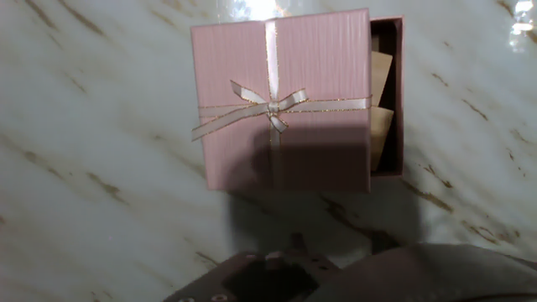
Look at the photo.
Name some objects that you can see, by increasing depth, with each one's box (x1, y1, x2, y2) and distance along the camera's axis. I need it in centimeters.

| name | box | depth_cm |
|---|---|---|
| pink gift box | [191, 9, 371, 192] | 31.7 |
| beige paper card | [371, 107, 394, 171] | 35.1 |
| beige paper card | [372, 51, 393, 107] | 35.2 |
| beige paper card | [371, 35, 380, 52] | 39.5 |

